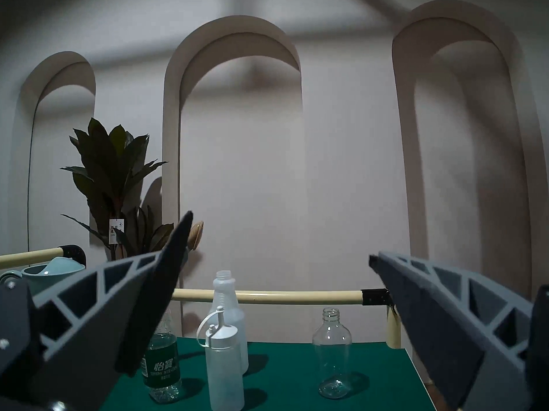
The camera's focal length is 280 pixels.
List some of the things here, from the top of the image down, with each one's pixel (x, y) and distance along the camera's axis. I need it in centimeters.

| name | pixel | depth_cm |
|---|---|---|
| green potted plant | [113, 166] | 132.8 |
| white plastic squeeze bottle | [224, 295] | 49.0 |
| clear glass bottle | [331, 342] | 41.3 |
| green label water bottle | [160, 367] | 39.3 |
| clear glass bottle | [160, 369] | 39.3 |

